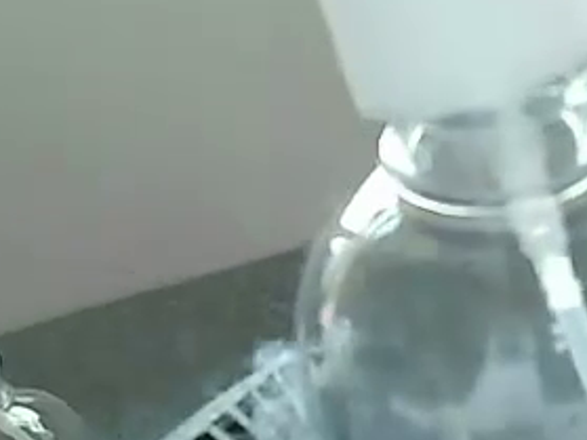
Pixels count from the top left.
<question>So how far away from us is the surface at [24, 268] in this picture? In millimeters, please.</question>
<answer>510 mm</answer>
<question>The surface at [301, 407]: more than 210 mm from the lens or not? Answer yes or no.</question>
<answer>No</answer>
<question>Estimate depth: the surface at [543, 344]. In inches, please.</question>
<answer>3.6 in</answer>
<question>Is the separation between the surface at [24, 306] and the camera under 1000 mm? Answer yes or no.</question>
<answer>Yes</answer>
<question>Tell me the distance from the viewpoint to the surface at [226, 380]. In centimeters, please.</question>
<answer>41.9 cm</answer>
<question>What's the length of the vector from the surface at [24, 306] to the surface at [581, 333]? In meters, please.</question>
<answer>0.464 m</answer>
